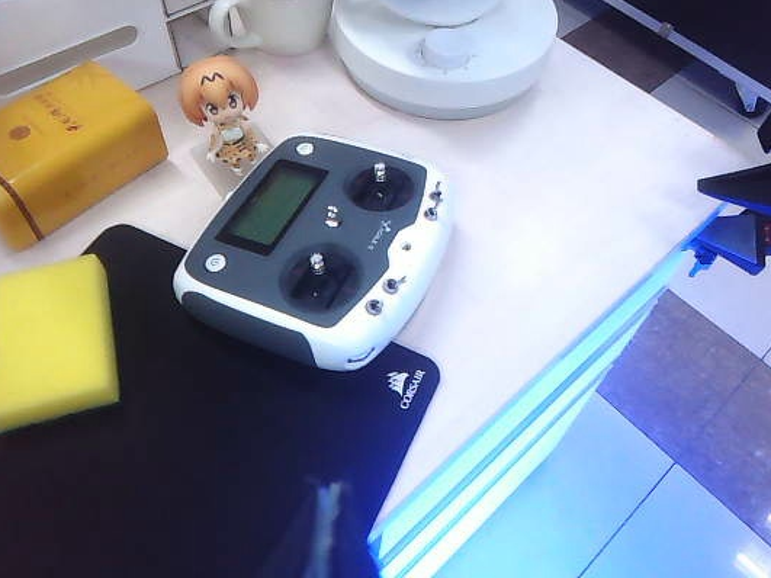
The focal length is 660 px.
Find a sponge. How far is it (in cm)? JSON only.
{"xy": [47, 340], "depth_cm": 40.4}
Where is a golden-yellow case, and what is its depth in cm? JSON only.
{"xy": [52, 151], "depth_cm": 46.4}
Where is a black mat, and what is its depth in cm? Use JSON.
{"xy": [160, 462], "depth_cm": 39.4}
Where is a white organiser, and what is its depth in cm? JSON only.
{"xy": [44, 10], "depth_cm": 48.8}
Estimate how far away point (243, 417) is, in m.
0.413
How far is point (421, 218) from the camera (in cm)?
44.6
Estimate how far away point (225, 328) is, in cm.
42.7
